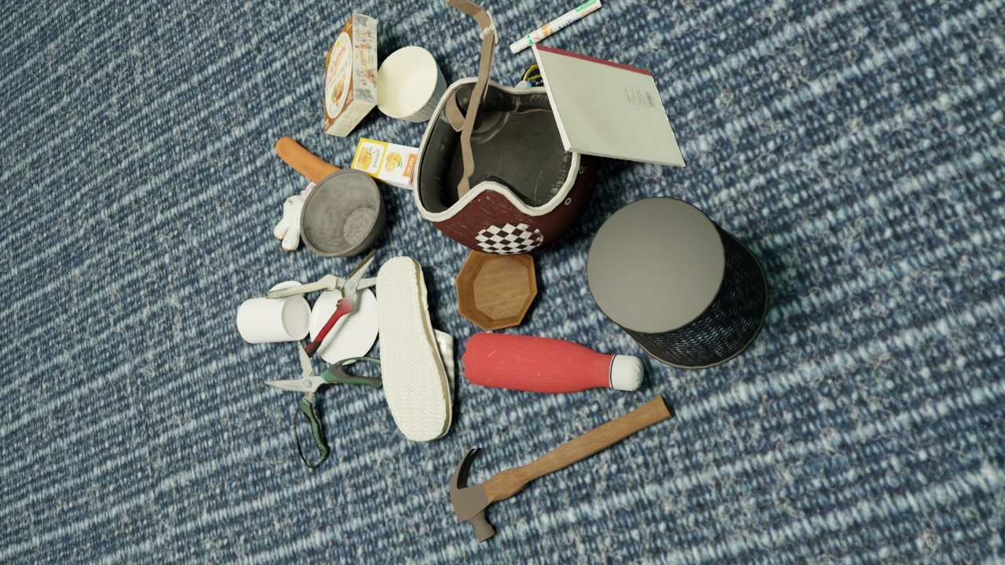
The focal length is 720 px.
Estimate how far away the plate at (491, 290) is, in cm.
102.5
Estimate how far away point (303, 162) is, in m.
1.190
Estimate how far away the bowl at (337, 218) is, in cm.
112.9
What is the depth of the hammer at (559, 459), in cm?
94.3
